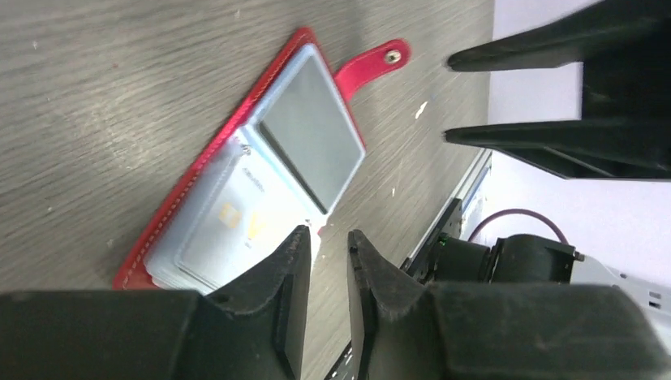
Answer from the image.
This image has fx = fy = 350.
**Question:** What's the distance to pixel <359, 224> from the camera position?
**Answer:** Its depth is about 28.8cm.

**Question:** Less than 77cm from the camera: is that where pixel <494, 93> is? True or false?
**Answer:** true

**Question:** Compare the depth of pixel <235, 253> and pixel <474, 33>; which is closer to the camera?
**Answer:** Pixel <235, 253> is the nearer one.

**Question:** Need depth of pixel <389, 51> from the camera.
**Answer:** Its depth is about 22.2cm.

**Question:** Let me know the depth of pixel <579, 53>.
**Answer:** It's about 14.6cm away.

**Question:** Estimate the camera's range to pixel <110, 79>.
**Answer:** It's roughly 12.0cm from the lens.

